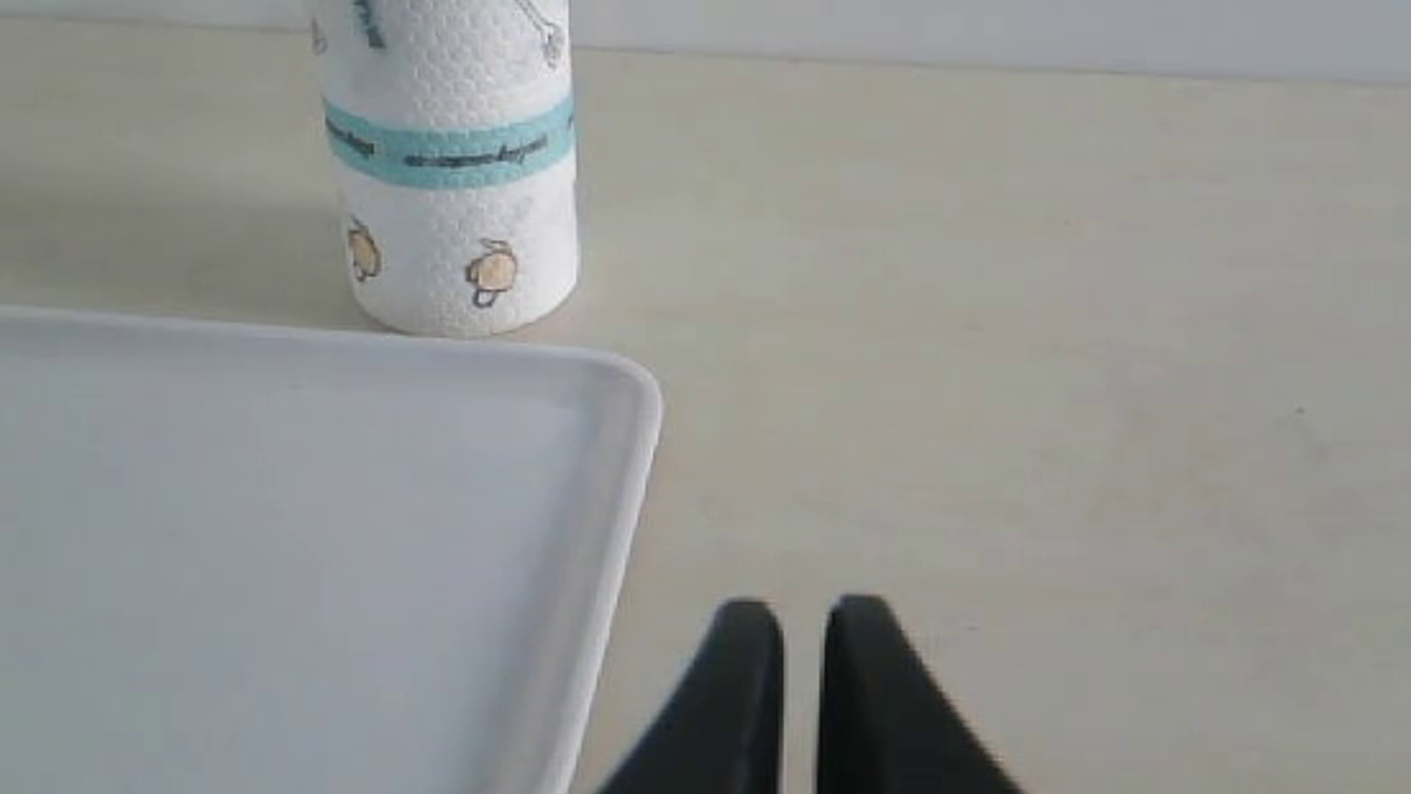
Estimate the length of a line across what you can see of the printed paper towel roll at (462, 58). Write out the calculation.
Real size ~ 7.7 cm
Edges: (320, 65), (568, 54)
Size in pixels = sqrt((568 - 320)**2 + (65 - 54)**2) = 248 px
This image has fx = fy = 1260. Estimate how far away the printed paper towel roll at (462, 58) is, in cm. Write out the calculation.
Distance from the camera = focal length * real size / size in pixels = 1260 * 7.7 / 248 = 39.1 cm
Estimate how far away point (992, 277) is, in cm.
49.8
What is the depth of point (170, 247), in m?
0.491
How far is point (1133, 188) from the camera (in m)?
0.566
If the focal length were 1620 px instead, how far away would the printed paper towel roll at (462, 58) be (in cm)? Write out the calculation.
Distance from the camera = focal length * real size / size in pixels = 1620 * 7.7 / 248 = 50.3 cm
